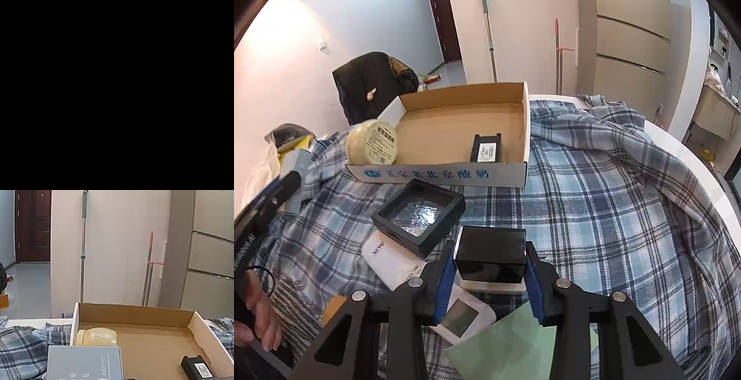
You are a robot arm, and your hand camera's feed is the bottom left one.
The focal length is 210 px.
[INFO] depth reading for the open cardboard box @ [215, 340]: 31.4 cm.
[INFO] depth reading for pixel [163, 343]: 34.9 cm.
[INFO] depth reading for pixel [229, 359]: 26.6 cm.
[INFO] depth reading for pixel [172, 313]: 39.3 cm.
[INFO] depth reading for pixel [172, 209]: 154.9 cm.
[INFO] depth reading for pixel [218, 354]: 29.6 cm.
